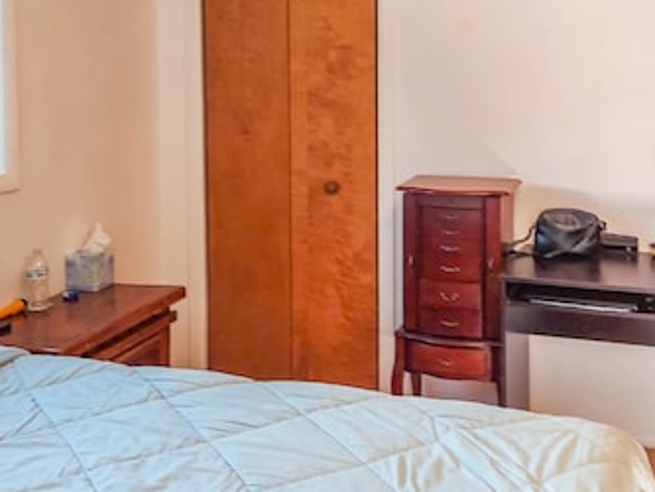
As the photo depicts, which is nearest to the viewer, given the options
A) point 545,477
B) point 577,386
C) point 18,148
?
point 545,477

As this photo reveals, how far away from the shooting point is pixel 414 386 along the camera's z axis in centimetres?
381

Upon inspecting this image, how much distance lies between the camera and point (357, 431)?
212cm

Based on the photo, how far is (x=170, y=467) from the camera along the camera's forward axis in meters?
1.96

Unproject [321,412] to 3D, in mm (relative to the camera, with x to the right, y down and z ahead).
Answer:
(-13, 363, 2233)

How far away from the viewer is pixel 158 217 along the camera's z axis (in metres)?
4.23

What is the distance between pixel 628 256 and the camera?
352 centimetres

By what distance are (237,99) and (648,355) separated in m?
1.88

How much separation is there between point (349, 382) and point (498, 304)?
97cm

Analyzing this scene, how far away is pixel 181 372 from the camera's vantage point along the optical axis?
8.23ft

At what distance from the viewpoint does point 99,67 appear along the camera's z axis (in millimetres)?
3726

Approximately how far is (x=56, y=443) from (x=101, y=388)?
1.02ft

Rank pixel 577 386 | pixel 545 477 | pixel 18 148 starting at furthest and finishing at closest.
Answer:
pixel 577 386 > pixel 18 148 > pixel 545 477

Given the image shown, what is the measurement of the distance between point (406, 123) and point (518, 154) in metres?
0.45

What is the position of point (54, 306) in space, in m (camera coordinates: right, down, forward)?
(-0.89, 0.19, 3.28)

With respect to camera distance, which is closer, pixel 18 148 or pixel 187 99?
pixel 18 148

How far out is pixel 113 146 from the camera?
386cm

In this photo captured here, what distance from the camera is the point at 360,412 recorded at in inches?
87.8

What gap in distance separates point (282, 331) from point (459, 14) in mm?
1467

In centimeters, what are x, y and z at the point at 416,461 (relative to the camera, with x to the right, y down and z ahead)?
(17, 42, 199)

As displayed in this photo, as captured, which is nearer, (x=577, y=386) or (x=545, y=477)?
(x=545, y=477)

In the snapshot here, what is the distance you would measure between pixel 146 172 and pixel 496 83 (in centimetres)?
146
